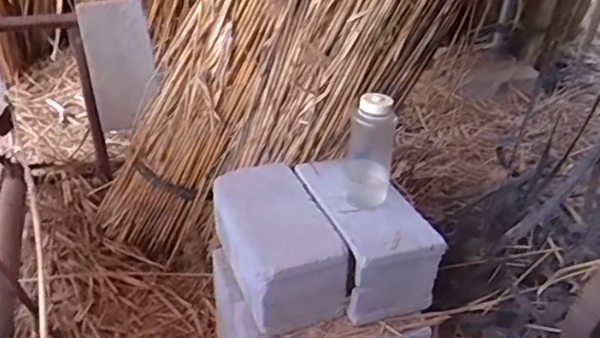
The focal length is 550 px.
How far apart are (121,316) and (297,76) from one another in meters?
0.98

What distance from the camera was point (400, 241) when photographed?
3.786ft

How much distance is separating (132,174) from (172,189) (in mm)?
162

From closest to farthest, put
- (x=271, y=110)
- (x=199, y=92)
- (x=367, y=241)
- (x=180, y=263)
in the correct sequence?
1. (x=367, y=241)
2. (x=271, y=110)
3. (x=199, y=92)
4. (x=180, y=263)

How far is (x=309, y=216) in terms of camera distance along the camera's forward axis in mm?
1237

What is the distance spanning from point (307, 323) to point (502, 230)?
808mm

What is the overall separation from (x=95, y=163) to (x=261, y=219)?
45.46 inches

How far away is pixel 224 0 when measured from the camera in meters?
1.63

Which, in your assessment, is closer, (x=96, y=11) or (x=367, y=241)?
(x=367, y=241)

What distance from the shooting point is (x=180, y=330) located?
1.69 m

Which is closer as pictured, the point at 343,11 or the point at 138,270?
the point at 343,11

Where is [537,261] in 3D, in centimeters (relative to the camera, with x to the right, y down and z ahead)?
(68.0, 26.6, 157.6)

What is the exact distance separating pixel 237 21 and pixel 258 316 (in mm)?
833

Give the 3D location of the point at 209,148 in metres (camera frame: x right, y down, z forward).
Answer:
(-0.271, -0.060, 1.669)

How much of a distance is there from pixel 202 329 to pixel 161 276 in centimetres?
29.6

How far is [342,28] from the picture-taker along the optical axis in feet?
3.99

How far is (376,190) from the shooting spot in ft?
4.23

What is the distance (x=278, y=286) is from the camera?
1106 mm

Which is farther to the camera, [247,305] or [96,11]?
[96,11]

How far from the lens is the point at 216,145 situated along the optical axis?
1.65 meters

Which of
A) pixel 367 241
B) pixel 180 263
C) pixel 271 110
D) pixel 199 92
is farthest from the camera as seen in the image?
pixel 180 263

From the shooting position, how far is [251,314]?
1190mm

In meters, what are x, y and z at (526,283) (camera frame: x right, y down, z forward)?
(0.648, 0.328, 1.568)
